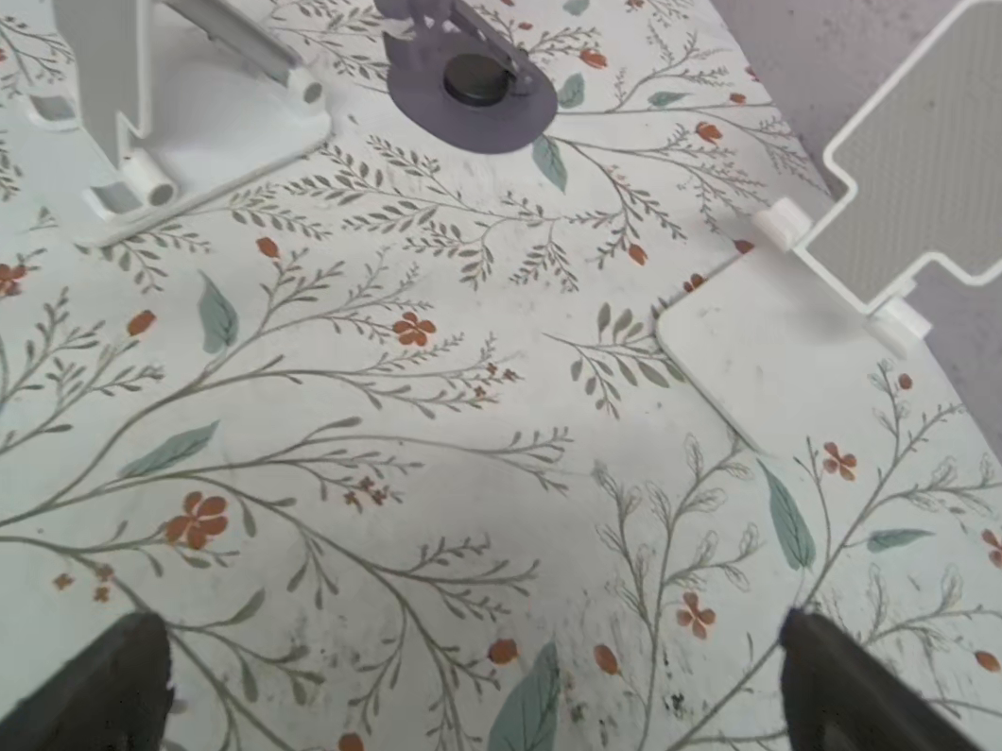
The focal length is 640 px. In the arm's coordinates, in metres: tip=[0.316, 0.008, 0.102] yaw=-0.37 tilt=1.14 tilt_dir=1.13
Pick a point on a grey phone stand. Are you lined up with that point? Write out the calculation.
Grey phone stand: at (467, 86)
Going straight down, the gripper lands at: (413, 722)
Gap right in the picture ≈ 0.012 m
Gap up in the picture ≈ 0.244 m
Picture right, in the arm's axes = (cos(yaw), sin(yaw)) = (cos(-0.37), sin(-0.37)) = (0.932, -0.362)
Picture up, in the arm's axes = (-sin(yaw), cos(yaw)) = (0.362, 0.932)
Move = gap right * picture right + gap up * picture up = 0.012 * (0.932, -0.362) + 0.244 * (0.362, 0.932) = (0.100, 0.223) m
New position = tip + move = (0.316, 0.008) + (0.100, 0.223) = (0.416, 0.231) m
Length of the move = sqrt(0.100^2 + 0.223^2) = 0.244 m
Lined up (within 0.02 m)? 0.244 >= 0.02, so no
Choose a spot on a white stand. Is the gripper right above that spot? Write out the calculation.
White stand: at (196, 106)
Going straight down, the gripper lands at: (413, 722)
Gap right in the picture ≈ -0.102 m
Gap up in the picture ≈ 0.197 m
Picture right, in the arm's axes = (cos(yaw), sin(yaw)) = (cos(-0.37), sin(-0.37)) = (0.932, -0.362)
Picture up, in the arm's axes = (-sin(yaw), cos(yaw)) = (0.362, 0.932)
Move = gap right * picture right + gap up * picture up = -0.102 * (0.932, -0.362) + 0.197 * (0.362, 0.932) = (-0.024, 0.221) m
New position = tip + move = (0.316, 0.008) + (-0.024, 0.221) = (0.292, 0.229) m
Length of the move = sqrt((-0.024)^2 + 0.221^2) = 0.222 m
Lined up (within 0.02 m)? 0.222 >= 0.02, so no
